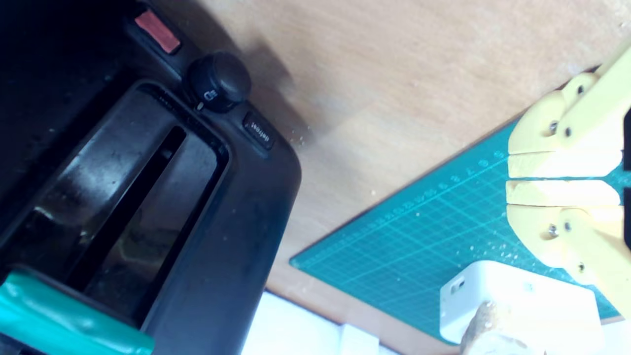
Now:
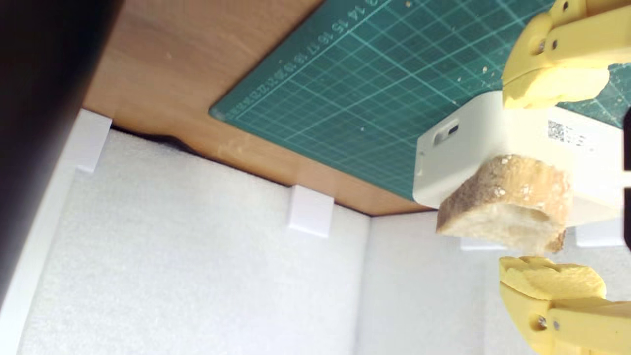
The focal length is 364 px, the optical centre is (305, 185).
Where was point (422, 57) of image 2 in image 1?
[432, 239]
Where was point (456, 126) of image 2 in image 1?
[463, 281]
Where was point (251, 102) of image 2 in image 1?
[320, 257]
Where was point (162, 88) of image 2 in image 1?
hidden
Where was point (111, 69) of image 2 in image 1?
hidden
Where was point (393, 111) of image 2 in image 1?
[419, 268]
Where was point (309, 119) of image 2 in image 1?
[360, 270]
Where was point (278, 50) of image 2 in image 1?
[343, 229]
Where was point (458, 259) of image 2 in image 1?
out of view
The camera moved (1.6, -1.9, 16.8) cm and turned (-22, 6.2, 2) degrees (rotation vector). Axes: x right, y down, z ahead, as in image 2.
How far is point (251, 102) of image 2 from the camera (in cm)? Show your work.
In image 1: (320, 257)
Lens distortion: small
With the camera's turn undone = (320, 257) rotated by (22, -6.2, -2) degrees = (280, 116)
Shift in x = 280 - 251 = 29 px
Pixels from centre = 280 - 305 = -25 px
Depth = (focal length * move right - pixels from centre * move ahead) / shift = (364 * 1.6 - (-25) * 16.8) / 29 = (582.4 - (-420)) / 29 = 1002.4 / 29 = 34.6 cm
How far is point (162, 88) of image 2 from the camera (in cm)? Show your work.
In image 1: hidden, so can't triangulate
Depth by eye ≈ 35.9 cm
